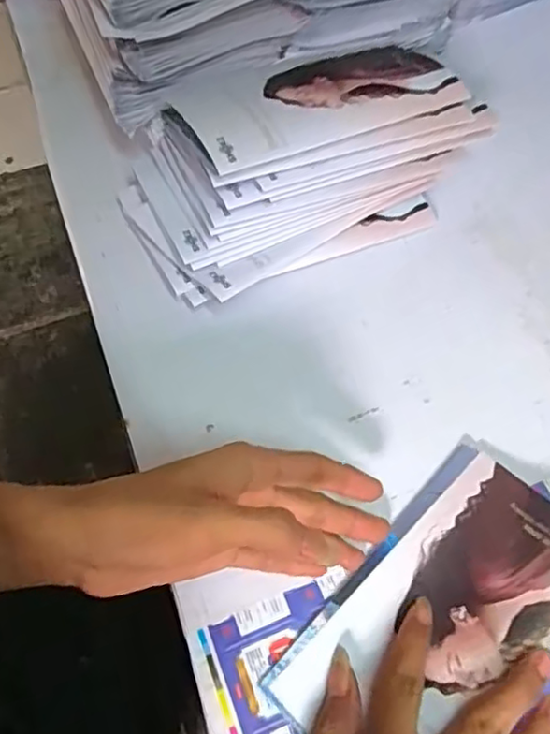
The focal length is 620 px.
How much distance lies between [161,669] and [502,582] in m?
0.327

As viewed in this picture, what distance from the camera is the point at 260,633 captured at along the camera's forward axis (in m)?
0.337

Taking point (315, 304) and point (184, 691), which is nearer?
point (315, 304)

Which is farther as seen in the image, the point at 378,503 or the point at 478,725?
the point at 378,503

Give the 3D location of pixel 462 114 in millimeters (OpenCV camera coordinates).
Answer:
(122, -163, 397)

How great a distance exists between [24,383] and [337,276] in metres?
1.037

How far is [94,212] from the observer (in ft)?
1.539

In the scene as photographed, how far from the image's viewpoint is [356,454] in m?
0.377

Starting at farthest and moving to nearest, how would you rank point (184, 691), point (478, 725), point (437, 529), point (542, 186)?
point (184, 691) → point (542, 186) → point (437, 529) → point (478, 725)

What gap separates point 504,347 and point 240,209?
7.52 inches

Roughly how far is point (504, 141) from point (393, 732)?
0.405 meters

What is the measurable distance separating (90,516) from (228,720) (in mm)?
139

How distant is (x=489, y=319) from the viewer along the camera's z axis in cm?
41.1

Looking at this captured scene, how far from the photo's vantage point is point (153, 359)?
0.407m

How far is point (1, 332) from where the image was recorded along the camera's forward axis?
4.496ft

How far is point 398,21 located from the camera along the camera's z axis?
44.0 cm

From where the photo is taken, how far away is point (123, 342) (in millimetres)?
411

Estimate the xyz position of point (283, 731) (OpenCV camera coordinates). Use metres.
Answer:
(0.005, 0.183, 0.316)

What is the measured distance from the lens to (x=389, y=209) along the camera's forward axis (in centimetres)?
44.1

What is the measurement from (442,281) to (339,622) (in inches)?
9.02

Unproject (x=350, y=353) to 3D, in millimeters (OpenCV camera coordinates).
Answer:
(49, -9, 401)

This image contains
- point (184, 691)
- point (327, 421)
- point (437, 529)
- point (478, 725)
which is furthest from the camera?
point (184, 691)

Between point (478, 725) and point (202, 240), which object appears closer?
point (478, 725)
